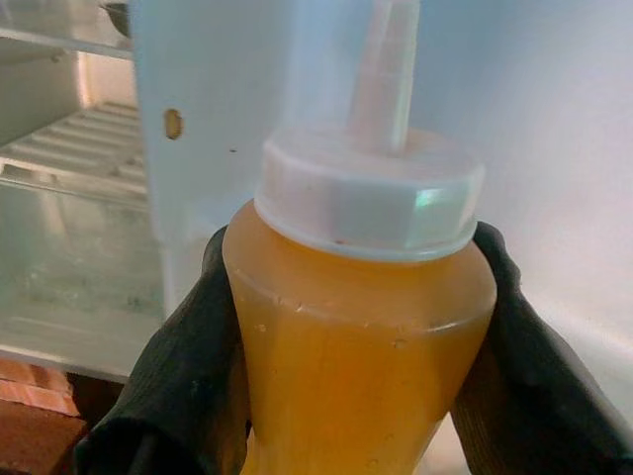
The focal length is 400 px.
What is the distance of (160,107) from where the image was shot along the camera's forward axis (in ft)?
0.569

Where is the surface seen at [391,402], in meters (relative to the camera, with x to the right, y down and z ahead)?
(0.011, 0.026, 0.060)

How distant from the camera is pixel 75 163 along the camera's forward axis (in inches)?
19.44

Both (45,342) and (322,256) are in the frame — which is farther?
(45,342)

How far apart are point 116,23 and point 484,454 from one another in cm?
51.2

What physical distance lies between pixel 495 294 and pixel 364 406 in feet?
0.088

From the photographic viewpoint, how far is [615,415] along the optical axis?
0.057m

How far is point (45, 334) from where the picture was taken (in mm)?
569

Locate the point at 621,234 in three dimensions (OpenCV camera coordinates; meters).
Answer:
(0.107, 0.001, 0.138)

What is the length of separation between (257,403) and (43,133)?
62.6cm

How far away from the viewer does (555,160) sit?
14.2cm

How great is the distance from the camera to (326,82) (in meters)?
0.191

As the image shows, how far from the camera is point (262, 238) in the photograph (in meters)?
0.063

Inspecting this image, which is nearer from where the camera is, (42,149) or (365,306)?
(365,306)

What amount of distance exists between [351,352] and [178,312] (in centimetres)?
2.7

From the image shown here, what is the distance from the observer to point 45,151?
0.506m

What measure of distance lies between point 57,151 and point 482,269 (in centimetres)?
58.1

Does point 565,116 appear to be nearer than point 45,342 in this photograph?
Yes

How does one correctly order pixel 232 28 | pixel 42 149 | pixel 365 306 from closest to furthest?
pixel 365 306 → pixel 232 28 → pixel 42 149

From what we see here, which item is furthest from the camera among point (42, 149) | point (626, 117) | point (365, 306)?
point (42, 149)

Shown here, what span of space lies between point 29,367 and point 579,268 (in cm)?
72.0

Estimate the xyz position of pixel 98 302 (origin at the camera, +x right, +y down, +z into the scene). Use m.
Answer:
(-0.331, 0.108, 0.608)

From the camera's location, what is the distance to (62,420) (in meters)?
0.648
